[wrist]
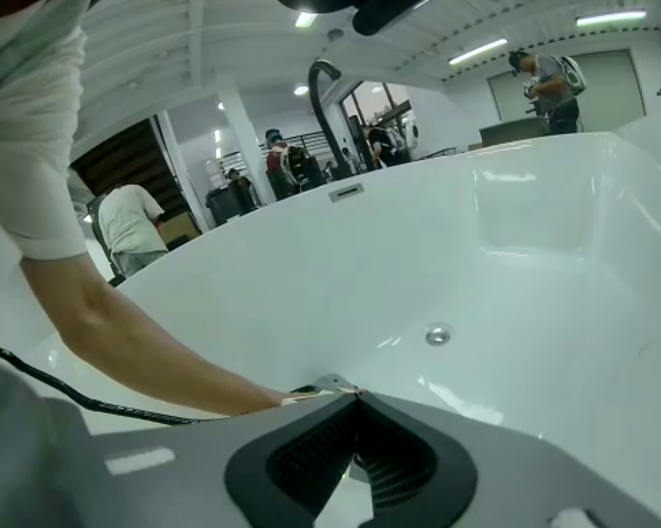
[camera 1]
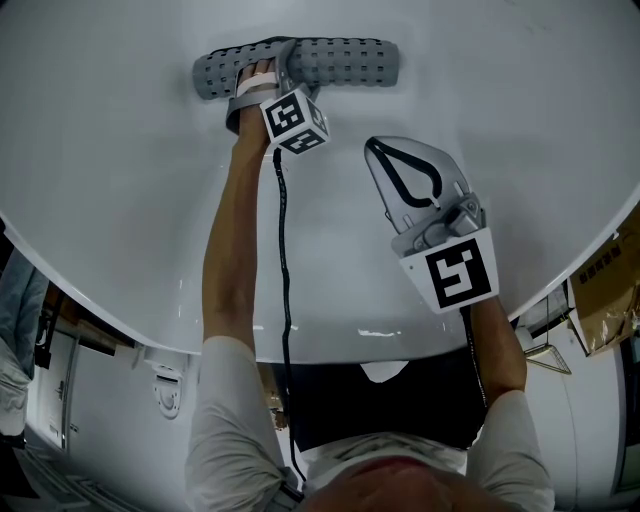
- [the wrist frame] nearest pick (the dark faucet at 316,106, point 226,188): The dark faucet at 316,106
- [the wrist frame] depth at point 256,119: 6.2 m
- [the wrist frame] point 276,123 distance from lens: 6.7 m
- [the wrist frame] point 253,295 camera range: 0.4 m
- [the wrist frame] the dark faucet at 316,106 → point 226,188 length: 2.5 m
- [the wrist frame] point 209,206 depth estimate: 2.6 m
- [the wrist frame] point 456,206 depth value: 0.7 m
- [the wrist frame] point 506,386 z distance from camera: 0.3 m
